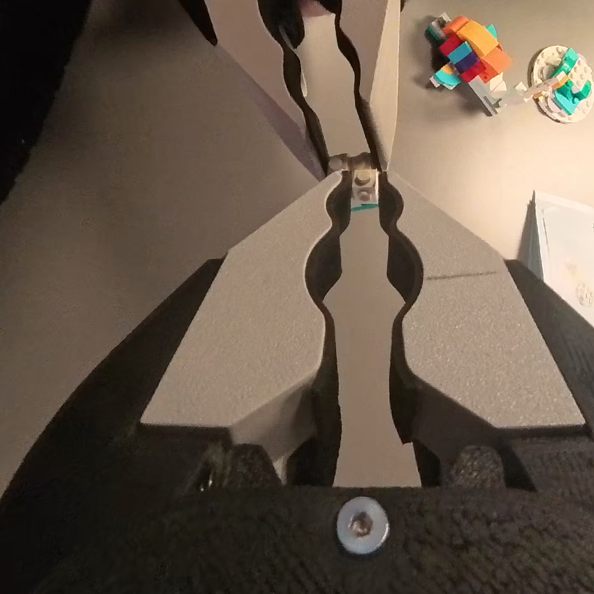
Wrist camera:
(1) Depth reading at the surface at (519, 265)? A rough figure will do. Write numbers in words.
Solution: nine centimetres
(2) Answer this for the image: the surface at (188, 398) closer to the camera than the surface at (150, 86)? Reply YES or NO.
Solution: YES
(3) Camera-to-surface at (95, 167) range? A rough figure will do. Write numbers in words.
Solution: twenty-four centimetres
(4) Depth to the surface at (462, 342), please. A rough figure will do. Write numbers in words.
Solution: eight centimetres
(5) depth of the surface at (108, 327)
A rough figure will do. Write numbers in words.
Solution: twenty-five centimetres
